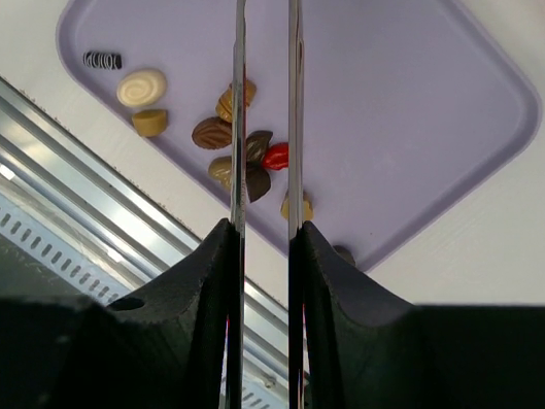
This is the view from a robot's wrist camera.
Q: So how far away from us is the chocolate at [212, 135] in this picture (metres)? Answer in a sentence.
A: The chocolate at [212, 135] lies at roughly 0.301 metres from the camera.
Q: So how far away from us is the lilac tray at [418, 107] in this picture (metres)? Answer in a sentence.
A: The lilac tray at [418, 107] lies at roughly 0.295 metres from the camera.
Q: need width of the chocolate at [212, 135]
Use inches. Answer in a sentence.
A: In reality, the chocolate at [212, 135] is 1.1 inches wide.
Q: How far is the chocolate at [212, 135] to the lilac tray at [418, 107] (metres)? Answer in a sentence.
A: Between the chocolate at [212, 135] and the lilac tray at [418, 107], the distance is 0.153 metres.
